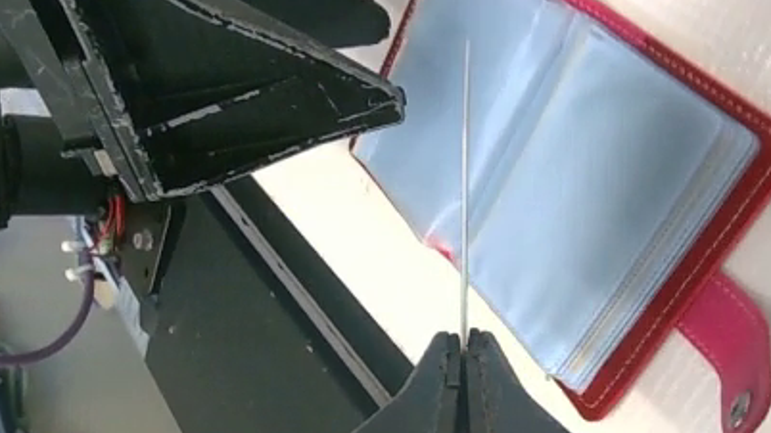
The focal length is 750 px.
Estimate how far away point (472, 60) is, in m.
0.260
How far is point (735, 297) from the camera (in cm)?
20.0
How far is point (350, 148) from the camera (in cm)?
31.7
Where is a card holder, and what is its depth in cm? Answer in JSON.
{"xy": [620, 173], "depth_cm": 21.9}
